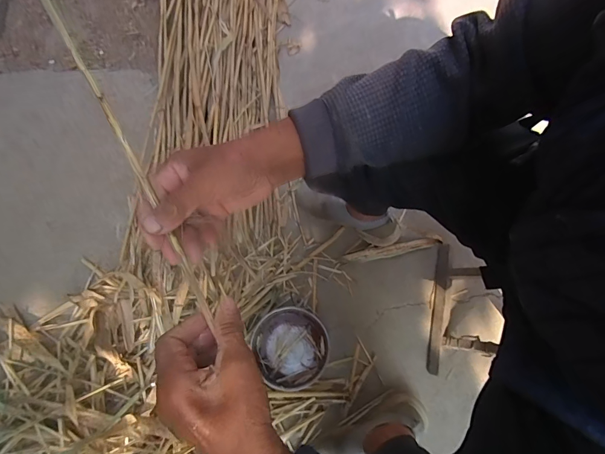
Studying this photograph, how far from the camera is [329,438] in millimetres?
700

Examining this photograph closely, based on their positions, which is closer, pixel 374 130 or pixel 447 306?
pixel 374 130

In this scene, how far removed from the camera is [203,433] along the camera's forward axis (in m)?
0.24

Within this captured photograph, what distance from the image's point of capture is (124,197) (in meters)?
0.92

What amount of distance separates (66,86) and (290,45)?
0.65 meters

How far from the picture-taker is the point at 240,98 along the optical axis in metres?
0.93

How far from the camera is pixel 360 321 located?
32.35 inches

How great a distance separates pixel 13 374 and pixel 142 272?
0.30 meters

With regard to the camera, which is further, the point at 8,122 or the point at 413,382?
the point at 8,122

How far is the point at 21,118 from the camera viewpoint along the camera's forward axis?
3.048 feet

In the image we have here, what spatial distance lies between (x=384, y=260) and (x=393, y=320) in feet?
0.46

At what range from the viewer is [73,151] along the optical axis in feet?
3.07

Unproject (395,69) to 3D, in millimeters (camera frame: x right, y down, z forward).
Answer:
(89, -150, 335)

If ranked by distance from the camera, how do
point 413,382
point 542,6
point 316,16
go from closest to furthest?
point 542,6, point 413,382, point 316,16

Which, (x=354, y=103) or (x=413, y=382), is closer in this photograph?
(x=354, y=103)

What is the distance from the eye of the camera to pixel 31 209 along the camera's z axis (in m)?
0.85

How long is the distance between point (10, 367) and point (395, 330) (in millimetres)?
810

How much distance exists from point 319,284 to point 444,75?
1.930 feet

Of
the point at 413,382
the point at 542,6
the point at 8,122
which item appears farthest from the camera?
the point at 8,122

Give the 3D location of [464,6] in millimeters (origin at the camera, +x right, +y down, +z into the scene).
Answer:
(520, -709, 1134)

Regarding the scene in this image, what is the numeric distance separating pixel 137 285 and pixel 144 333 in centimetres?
10.5

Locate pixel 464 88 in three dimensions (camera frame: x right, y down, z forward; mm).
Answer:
(147, -126, 320)

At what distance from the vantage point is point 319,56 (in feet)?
3.54
